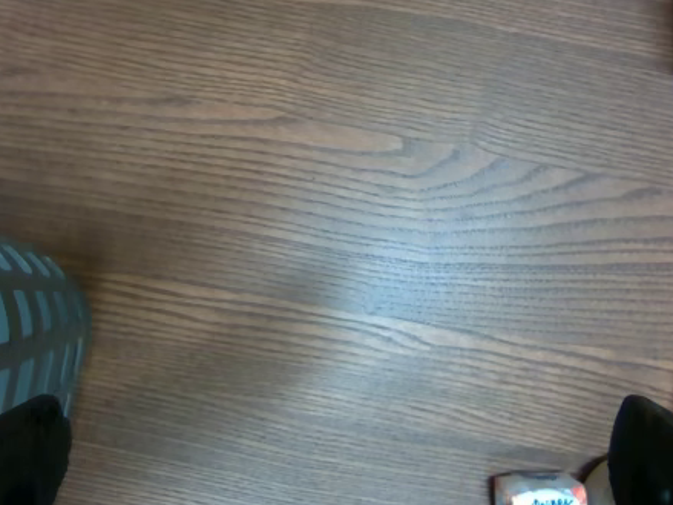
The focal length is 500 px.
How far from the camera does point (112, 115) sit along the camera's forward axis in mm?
327

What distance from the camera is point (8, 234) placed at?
1.046ft

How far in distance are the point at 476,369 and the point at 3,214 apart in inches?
13.11

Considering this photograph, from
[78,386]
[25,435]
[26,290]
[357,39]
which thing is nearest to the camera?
[25,435]

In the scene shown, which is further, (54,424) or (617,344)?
(617,344)

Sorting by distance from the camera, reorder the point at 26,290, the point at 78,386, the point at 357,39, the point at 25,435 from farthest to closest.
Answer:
the point at 357,39, the point at 78,386, the point at 26,290, the point at 25,435

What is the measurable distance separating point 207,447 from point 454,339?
0.179m

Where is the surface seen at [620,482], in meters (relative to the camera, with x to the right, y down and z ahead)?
(0.053, 0.043, 0.094)

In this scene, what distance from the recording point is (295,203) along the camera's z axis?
336 mm

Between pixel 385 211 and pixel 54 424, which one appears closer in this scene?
pixel 54 424

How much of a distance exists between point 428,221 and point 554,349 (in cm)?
12.3

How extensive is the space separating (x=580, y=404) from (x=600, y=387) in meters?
0.018

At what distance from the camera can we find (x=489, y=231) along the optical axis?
347mm

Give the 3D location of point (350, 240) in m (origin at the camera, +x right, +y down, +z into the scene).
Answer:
(0.009, -0.008, 0.338)

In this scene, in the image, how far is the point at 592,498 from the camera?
34.2cm

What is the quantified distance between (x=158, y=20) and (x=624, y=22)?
1.081ft

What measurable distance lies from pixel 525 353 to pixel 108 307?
11.13 inches

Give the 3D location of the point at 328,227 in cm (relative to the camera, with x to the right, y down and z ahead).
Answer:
(-0.6, -1.7, 33.7)

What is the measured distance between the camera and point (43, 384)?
0.741 feet

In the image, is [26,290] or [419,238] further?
[419,238]

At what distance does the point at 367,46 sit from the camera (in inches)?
13.58

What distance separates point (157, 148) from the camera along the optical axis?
329mm

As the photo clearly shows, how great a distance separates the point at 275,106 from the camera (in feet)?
1.107
